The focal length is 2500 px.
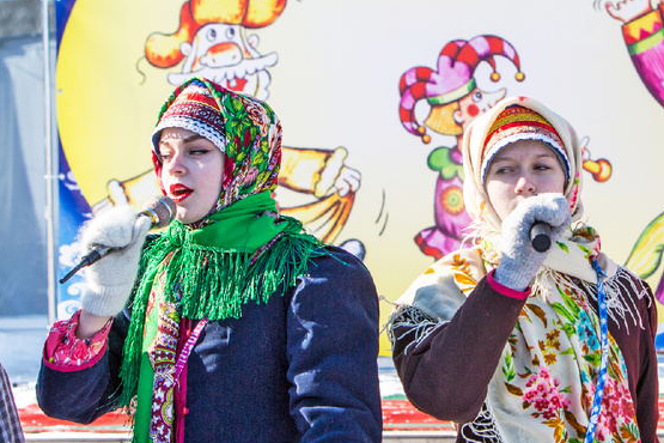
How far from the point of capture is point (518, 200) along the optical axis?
172 inches

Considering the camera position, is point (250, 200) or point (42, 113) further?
point (42, 113)

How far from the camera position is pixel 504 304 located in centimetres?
394

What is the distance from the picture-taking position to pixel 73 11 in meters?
11.4

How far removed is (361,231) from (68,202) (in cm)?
137

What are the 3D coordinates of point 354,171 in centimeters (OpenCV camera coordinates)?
(10, -22, 1115)

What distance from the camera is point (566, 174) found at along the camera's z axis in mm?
4490

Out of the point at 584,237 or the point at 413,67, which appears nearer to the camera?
the point at 584,237

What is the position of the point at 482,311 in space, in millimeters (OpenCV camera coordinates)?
(238, 143, 3942)

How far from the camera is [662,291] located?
10.8 meters

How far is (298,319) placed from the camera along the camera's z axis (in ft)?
13.4

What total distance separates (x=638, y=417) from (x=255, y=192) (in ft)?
2.82

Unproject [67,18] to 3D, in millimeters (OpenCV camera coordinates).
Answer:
(-1198, -921, 11416)

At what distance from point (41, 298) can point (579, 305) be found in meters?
7.46

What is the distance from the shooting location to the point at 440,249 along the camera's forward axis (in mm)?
11144

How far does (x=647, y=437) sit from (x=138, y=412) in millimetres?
996

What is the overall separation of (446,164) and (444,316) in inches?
269

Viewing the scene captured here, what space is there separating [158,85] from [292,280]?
7.27m

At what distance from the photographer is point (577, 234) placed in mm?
4638

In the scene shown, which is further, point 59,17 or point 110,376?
point 59,17

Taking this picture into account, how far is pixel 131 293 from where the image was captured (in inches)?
170
